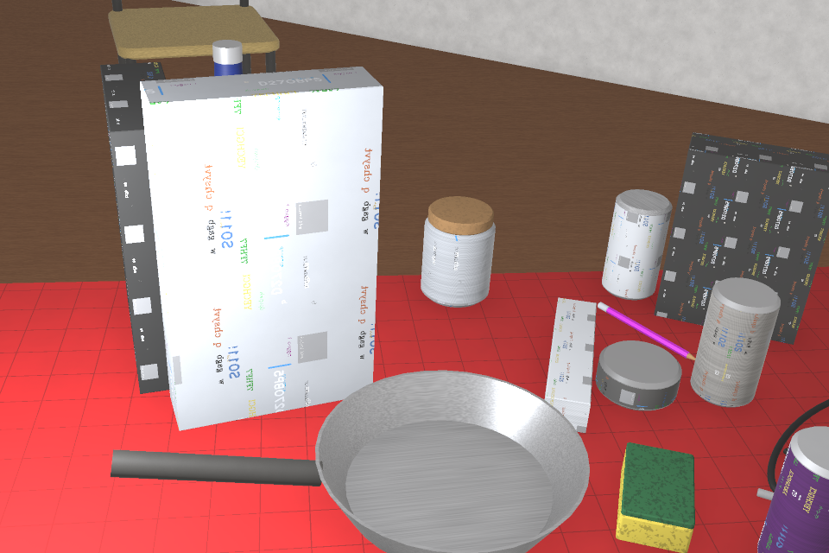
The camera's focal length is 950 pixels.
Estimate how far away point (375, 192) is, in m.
0.85
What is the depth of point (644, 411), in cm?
96.7
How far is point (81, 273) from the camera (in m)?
2.40
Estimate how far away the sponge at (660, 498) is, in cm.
78.8
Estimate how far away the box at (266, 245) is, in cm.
84.7
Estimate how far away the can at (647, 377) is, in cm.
93.9
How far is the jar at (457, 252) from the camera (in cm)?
111.3
